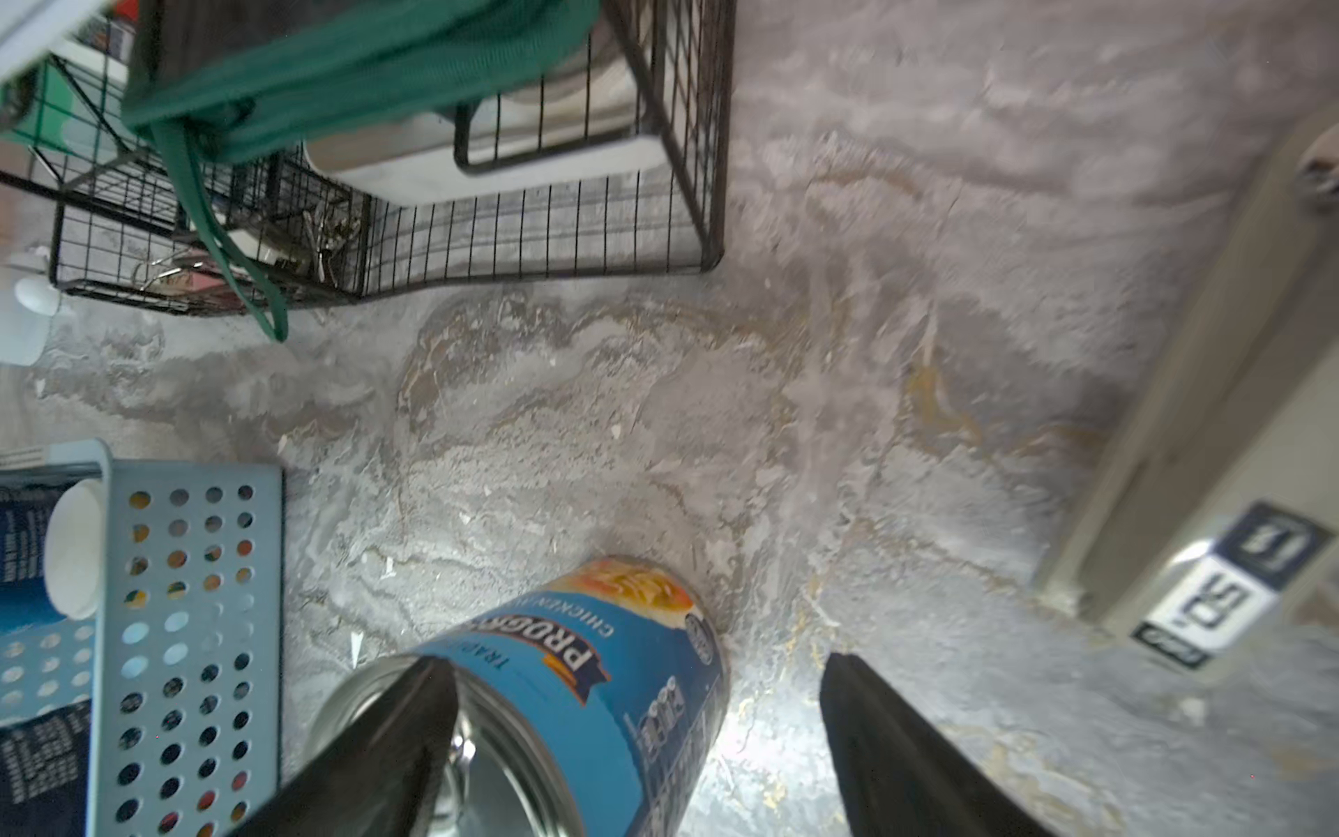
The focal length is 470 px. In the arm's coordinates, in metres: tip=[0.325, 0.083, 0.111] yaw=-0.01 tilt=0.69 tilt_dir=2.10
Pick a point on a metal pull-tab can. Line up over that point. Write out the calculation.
Metal pull-tab can: pixel (593, 675)
Where the gripper would land: (742, 578)
Error right in the image: about -0.020 m
Error up in the image: about -0.008 m
Image right, in the arm's axes = (cos(yaw), sin(yaw)) = (cos(-0.01), sin(-0.01)) = (1.000, -0.010)
Image up, in the arm's axes = (-sin(yaw), cos(yaw)) = (0.010, 1.000)
Move = error right * image right + error up * image up = -0.020 * (1.000, -0.010) + (-0.008) * (0.010, 1.000) = (-0.020, -0.008) m
Goal = tip + move = (0.325, 0.083) + (-0.020, -0.008) = (0.305, 0.075) m
Distance to move = sqrt((-0.020)^2 + (-0.008)^2) = 0.022 m
Already lined up (within 0.02 m)? 0.022 >= 0.02, so no
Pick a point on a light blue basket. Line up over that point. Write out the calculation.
Light blue basket: pixel (174, 658)
Where the gripper would land: (742, 578)
Error right in the image: about -0.281 m
Error up in the image: about -0.052 m
Image right, in the arm's axes = (cos(yaw), sin(yaw)) = (cos(-0.01), sin(-0.01)) = (1.000, -0.010)
Image up, in the arm's axes = (-sin(yaw), cos(yaw)) = (0.010, 1.000)
Move = error right * image right + error up * image up = -0.281 * (1.000, -0.010) + (-0.052) * (0.010, 1.000) = (-0.282, -0.049) m
Goal = tip + move = (0.325, 0.083) + (-0.282, -0.049) = (0.043, 0.034) m
Distance to move = sqrt((-0.282)^2 + (-0.049)^2) = 0.286 m
Already lined up (within 0.02 m)? 0.286 >= 0.02, so no
